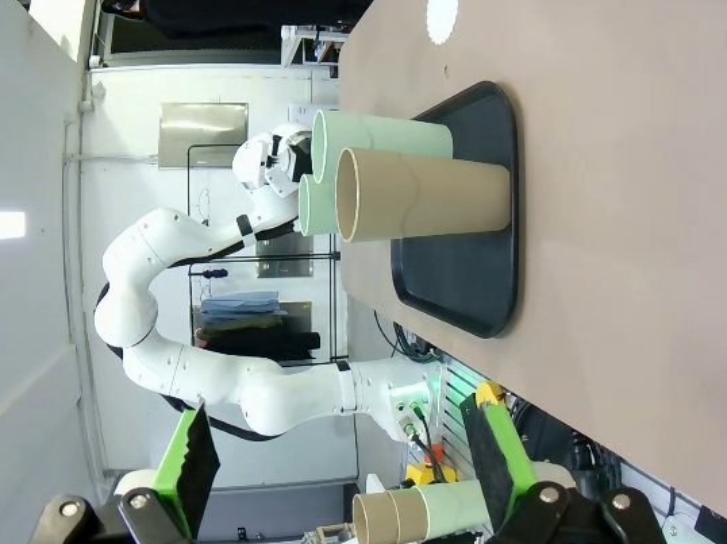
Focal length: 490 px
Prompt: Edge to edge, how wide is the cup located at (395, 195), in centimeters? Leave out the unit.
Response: 7.1

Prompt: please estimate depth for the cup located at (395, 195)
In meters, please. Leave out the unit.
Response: 0.403

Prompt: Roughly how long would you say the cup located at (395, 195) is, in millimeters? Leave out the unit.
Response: 168

